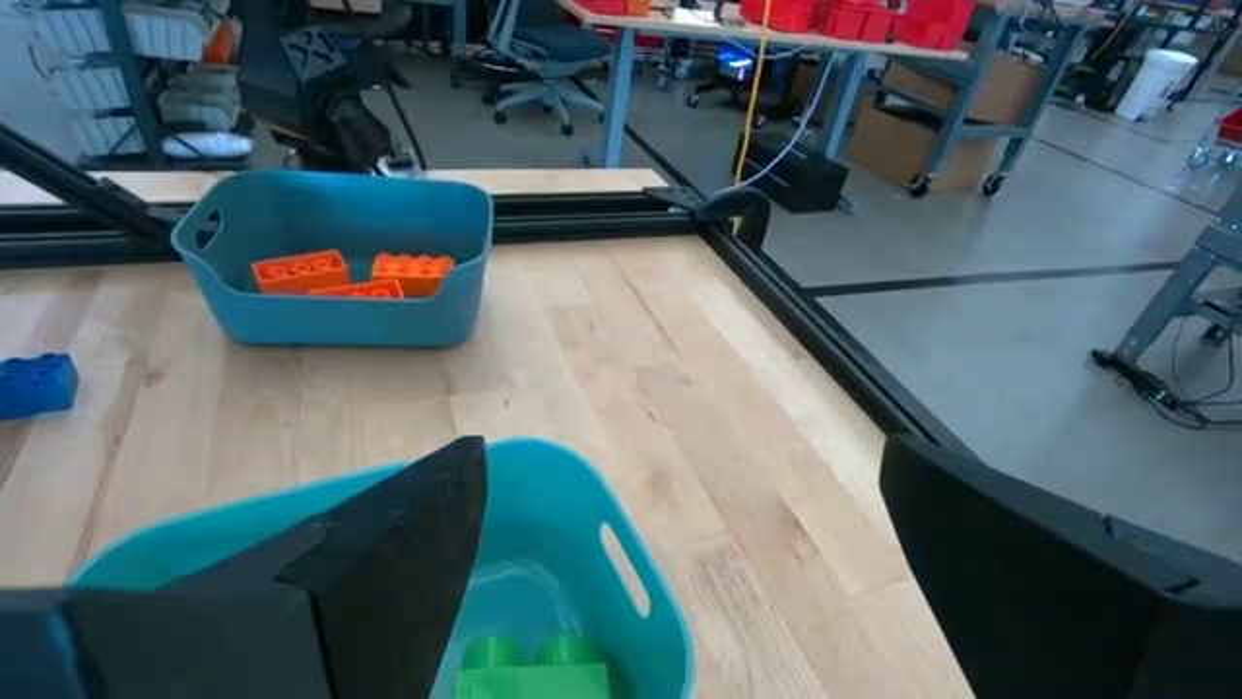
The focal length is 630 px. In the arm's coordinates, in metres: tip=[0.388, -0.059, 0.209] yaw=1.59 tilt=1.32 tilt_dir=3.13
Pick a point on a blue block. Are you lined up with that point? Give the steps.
Blue block: pixel (35, 379)
Spot straight below the gripper: below the image
Gap right in the image ≈ -0.334 m
Gap up in the image ≈ 0.209 m
Image right, in the arm's axes = (cos(yaw), sin(yaw)) = (cos(1.59), sin(1.59)) = (-0.019, 1.000)
Image up, in the arm's axes = (-sin(yaw), cos(yaw)) = (-1.000, -0.019)
Move = gap right × image right + gap up × image up = -0.334 × (-0.019, 1.000) + 0.209 × (-1.000, -0.019) = (-0.203, -0.338) m
New position = tip + move = (0.388, -0.059) + (-0.203, -0.338) = (0.185, -0.397) m
Length of the move = √((-0.203)² + (-0.338)²) = 0.394 m
Lined up (within 0.02 m)? 0.394 ≥ 0.02, so no
